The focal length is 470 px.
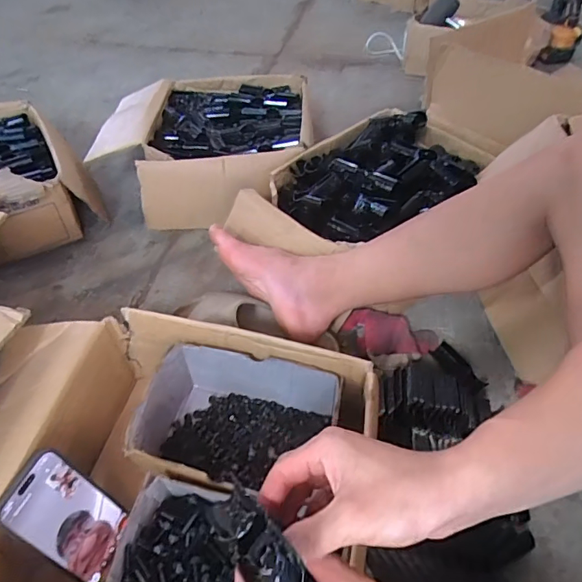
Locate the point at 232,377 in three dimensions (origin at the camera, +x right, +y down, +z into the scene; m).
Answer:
(-0.076, 0.109, 0.617)

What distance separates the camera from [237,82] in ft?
3.418

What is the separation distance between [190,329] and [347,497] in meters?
0.311

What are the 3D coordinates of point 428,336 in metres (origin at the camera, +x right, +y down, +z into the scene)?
(0.202, 0.064, 0.709)

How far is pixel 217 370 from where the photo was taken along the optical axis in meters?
0.612

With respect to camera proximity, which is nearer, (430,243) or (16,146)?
(430,243)

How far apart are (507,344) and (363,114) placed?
74.6 cm

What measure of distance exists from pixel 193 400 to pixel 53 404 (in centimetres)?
18.5

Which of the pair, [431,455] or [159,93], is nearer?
[431,455]

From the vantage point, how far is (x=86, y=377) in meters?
0.542

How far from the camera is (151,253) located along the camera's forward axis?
2.732 feet

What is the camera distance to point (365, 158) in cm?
75.4

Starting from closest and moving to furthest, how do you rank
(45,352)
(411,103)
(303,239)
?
(45,352) → (303,239) → (411,103)

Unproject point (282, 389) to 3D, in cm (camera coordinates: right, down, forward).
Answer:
(-1.1, 12.1, 60.5)

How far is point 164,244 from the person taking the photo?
0.851m

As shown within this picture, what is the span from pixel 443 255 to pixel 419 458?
30.9cm

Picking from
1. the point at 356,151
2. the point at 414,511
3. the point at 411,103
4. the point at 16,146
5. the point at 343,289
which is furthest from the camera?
the point at 411,103

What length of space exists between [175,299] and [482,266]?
468 mm

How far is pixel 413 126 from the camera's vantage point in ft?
2.582

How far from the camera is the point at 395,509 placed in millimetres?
305

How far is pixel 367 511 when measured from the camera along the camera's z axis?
30.7 cm

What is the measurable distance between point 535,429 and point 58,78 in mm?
1516
